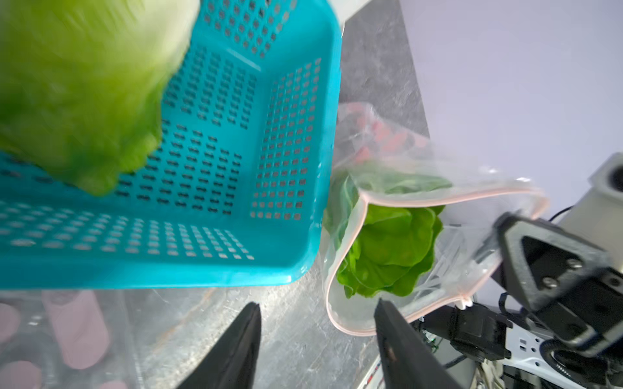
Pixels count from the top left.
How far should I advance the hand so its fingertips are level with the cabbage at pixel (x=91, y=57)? 8.0 cm.
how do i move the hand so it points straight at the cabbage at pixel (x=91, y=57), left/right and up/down Left: 12.6 cm; up: 9.6 cm.
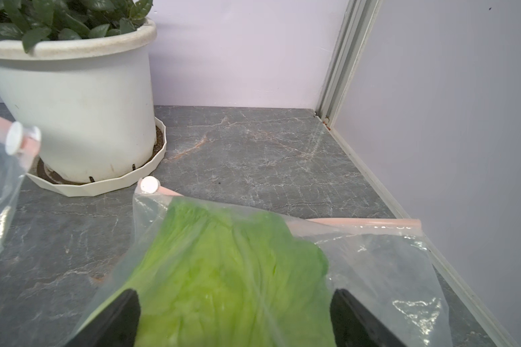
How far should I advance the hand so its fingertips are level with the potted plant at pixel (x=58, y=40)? 13.4 cm.
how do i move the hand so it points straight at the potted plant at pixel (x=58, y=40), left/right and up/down Left: 13.6 cm; up: 9.8 cm.
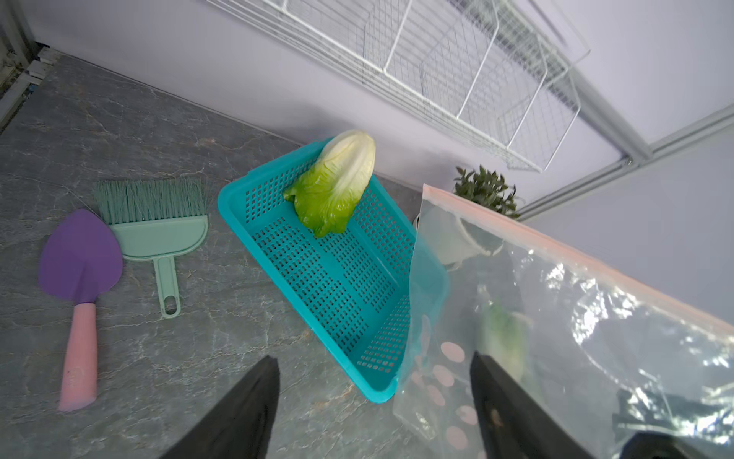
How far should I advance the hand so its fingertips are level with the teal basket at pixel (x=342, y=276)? 34.6 cm.
